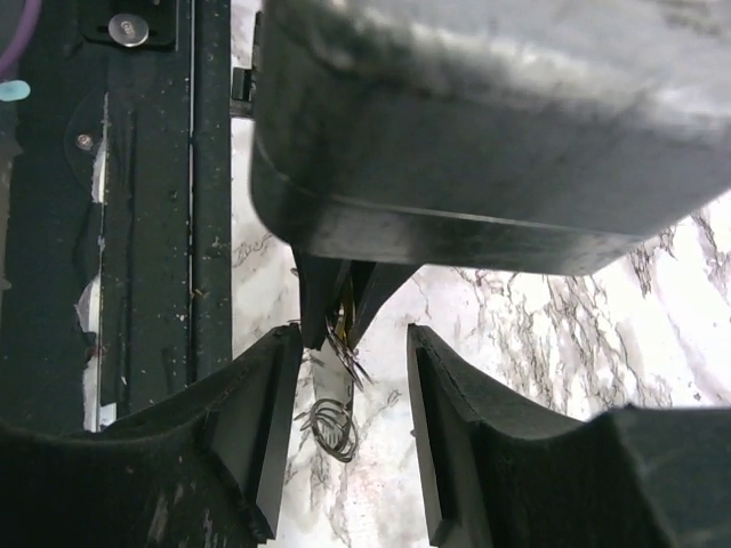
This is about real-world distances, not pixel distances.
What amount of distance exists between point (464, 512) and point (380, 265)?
86 millimetres

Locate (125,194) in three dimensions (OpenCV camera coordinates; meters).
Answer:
(-0.188, -0.064, 0.342)

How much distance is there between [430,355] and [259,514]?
0.052 meters

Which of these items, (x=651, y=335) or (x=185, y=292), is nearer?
(x=185, y=292)

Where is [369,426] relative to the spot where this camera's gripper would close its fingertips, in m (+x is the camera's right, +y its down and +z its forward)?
(0.006, 0.096, 0.199)

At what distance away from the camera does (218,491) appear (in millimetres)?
72

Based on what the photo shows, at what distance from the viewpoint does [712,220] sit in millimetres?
455

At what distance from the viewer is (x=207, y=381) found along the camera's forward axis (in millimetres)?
96

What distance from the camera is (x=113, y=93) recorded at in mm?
353

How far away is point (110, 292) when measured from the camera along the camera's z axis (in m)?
0.327

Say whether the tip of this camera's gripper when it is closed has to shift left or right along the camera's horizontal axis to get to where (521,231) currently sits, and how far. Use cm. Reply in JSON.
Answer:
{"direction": "right", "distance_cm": 2.0}

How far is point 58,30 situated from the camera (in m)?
0.352

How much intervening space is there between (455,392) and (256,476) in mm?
46

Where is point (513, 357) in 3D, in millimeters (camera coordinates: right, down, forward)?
(124, 69, 382)

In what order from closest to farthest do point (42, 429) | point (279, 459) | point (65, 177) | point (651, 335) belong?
point (279, 459)
point (42, 429)
point (65, 177)
point (651, 335)

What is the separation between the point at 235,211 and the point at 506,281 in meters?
0.238

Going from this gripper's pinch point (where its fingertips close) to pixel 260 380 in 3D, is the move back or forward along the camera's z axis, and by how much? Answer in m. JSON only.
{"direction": "back", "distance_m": 0.051}

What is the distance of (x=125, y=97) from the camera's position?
1.166 ft

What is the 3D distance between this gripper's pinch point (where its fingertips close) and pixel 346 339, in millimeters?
14

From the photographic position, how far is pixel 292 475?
33.0 centimetres

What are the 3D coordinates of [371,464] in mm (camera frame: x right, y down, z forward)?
(2, 143, 343)

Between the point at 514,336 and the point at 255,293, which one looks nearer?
the point at 255,293

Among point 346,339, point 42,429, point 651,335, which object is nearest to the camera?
point 346,339

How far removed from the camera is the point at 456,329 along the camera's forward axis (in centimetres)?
37.7

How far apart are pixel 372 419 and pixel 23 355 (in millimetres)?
253

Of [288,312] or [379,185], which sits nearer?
[379,185]
